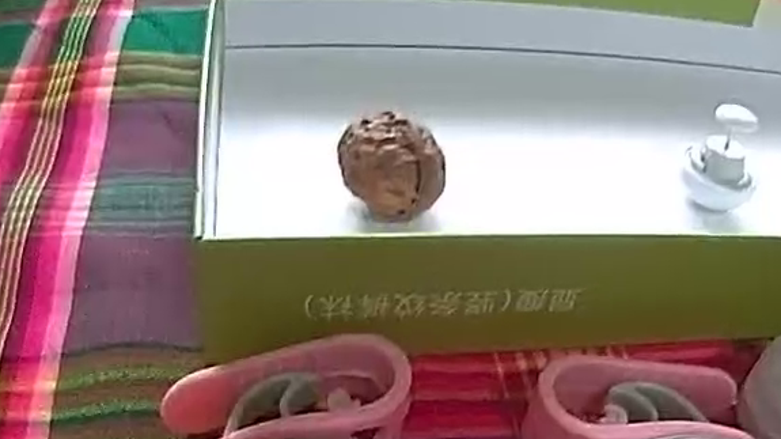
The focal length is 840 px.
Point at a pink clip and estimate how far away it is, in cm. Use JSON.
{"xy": [321, 405], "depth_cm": 16.4}
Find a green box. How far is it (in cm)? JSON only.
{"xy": [562, 93], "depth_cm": 27.5}
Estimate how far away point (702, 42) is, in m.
0.299
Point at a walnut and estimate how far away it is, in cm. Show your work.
Location: (389, 154)
Edges: (353, 122), (431, 204)
Size in pixels = sqrt((431 - 353)^2 + (204 - 122)^2) = 113 px
Physical size: about 2.9 cm
Depth = focal length * physical size / size in pixels = 840 * 2.9 / 113 = 21.6 cm
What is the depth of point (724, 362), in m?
0.199
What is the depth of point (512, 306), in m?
0.179
